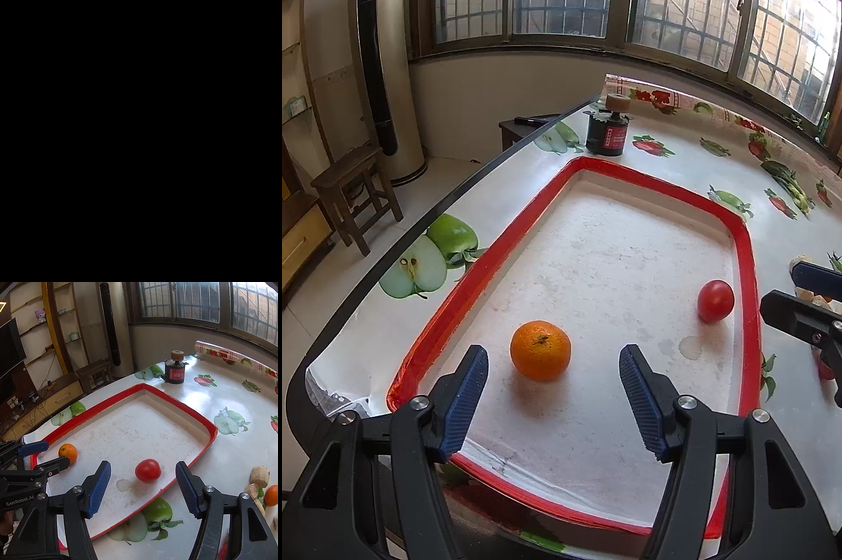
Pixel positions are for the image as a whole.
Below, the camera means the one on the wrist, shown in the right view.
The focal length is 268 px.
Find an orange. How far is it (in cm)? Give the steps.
Location: (540, 350)
Edge pixels: (511, 336), (568, 365)
Size in the image = sqrt((568 - 511)^2 + (365 - 336)^2) = 64 px
Real size: about 3.6 cm
Distance = focal length * real size / size in the image = 268 * 3.6 / 64 = 15.1 cm
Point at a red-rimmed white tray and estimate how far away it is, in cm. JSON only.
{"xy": [489, 273], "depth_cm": 18.6}
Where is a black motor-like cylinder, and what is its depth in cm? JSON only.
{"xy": [606, 129], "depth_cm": 32.1}
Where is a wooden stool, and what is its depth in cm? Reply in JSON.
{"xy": [348, 170], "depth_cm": 93.9}
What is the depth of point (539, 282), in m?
0.204
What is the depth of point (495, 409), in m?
0.143
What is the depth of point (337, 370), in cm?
12.8
